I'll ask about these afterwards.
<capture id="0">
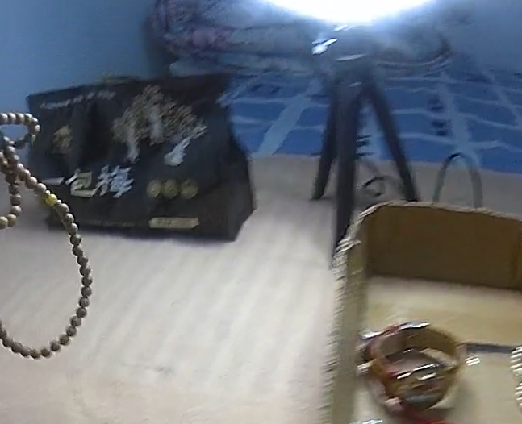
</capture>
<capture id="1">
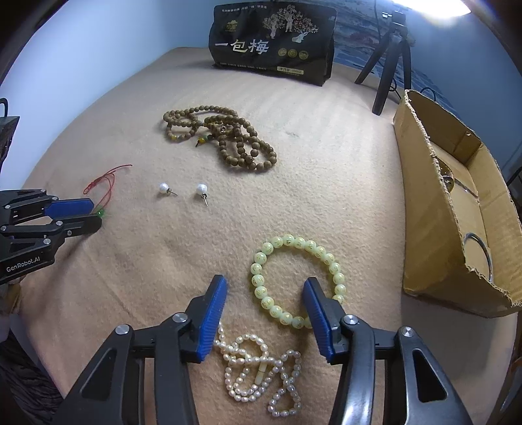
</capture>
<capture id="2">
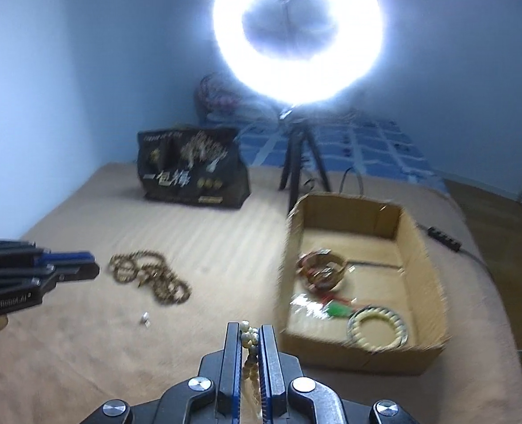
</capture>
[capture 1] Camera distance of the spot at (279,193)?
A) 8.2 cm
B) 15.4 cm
B
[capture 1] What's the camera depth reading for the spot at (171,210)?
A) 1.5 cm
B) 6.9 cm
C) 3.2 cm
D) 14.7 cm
D
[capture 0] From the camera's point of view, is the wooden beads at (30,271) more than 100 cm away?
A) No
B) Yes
A
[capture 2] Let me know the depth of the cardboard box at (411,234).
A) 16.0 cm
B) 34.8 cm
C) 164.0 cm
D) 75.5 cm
B
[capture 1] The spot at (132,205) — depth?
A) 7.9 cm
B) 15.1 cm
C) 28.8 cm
B
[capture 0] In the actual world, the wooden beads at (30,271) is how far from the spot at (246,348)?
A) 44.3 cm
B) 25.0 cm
B
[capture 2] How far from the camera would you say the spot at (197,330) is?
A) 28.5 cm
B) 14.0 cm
A
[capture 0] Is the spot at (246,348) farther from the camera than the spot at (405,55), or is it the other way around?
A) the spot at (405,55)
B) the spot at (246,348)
A
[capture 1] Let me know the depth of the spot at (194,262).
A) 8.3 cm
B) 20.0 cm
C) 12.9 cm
C
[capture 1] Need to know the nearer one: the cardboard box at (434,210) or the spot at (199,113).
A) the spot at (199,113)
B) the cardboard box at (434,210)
B
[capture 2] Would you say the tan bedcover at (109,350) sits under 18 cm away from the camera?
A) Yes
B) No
B
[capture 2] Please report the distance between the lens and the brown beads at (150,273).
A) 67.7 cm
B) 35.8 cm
B
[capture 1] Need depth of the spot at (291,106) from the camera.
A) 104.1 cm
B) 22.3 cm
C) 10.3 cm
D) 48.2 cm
B
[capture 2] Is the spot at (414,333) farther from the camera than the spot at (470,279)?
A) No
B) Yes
A
